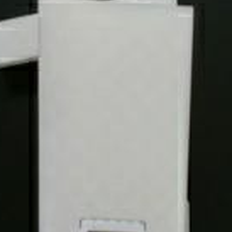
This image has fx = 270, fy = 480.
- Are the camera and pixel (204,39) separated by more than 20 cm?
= Yep
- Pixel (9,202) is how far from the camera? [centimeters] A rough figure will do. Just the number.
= 28
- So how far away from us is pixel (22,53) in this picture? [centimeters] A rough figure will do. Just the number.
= 24
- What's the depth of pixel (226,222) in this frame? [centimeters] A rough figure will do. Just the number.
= 26
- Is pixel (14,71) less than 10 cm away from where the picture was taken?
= Nope
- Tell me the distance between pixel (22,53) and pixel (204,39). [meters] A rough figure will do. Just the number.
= 0.17
